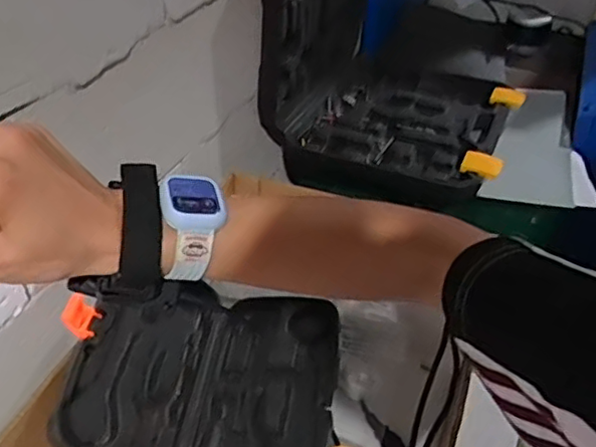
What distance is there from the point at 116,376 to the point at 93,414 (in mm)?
43

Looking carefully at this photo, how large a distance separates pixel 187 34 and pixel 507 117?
0.65 meters

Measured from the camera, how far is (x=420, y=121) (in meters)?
1.17

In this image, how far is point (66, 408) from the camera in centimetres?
59.2

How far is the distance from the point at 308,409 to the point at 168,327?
0.18m

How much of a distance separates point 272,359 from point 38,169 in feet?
1.48

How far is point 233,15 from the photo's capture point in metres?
0.91

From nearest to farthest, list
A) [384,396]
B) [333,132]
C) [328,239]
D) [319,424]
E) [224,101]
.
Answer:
[328,239]
[319,424]
[384,396]
[224,101]
[333,132]

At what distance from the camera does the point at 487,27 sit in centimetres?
168.2

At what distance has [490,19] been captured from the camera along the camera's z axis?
1712mm

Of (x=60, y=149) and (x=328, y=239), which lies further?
(x=328, y=239)

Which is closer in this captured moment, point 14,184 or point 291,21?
point 14,184

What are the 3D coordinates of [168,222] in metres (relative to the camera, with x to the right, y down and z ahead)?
(-0.073, -0.001, 0.347)

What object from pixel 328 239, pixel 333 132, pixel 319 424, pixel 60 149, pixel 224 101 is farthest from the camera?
pixel 333 132

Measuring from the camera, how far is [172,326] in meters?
0.71

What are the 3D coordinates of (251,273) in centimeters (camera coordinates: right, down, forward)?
(-2.8, 3.0, 37.8)

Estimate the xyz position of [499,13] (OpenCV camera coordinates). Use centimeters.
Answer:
(53.1, -55.8, 167.7)

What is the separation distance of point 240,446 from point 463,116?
83.7 centimetres

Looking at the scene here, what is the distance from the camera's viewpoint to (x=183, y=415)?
678 mm

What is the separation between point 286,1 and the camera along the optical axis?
3.096ft

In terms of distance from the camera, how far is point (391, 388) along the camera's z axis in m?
0.77

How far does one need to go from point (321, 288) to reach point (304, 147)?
67.6 cm

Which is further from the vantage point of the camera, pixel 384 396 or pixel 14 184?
pixel 384 396
